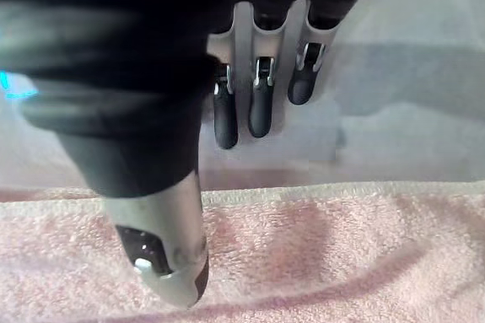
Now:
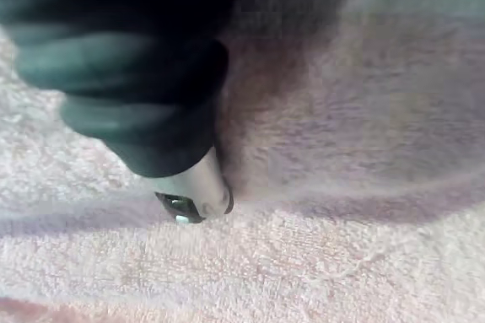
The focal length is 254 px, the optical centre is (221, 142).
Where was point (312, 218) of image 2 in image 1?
[274, 309]
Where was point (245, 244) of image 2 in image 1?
out of view
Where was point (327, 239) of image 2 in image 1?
out of view
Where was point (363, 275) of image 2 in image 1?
out of view
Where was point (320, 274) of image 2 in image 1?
out of view
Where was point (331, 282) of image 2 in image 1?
out of view
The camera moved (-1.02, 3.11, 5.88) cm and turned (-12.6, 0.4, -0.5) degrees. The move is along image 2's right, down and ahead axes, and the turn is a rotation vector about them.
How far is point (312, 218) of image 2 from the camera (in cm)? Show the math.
In image 1: (274, 309)
Lens distortion: small
Without the rotation = (274, 309) rotated by (12.6, -0.4, 0.5) degrees = (266, 238)
Shift in x = 266 − 312 = -46 px
Pixels from centre = 266 − 221 = 45 px
Depth = (focal length × move right − pixels from centre × move ahead) ÷ shift = (254 × (-1.02) − 45 × 5.88) ÷ (-46) = (-259.08 − 264.6) ÷ (-46) = -523.68 ÷ (-46) = 11.4 cm
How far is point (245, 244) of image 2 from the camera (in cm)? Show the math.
In image 1: out of view, so can't triangulate
Depth by eye ≈ 12.1 cm
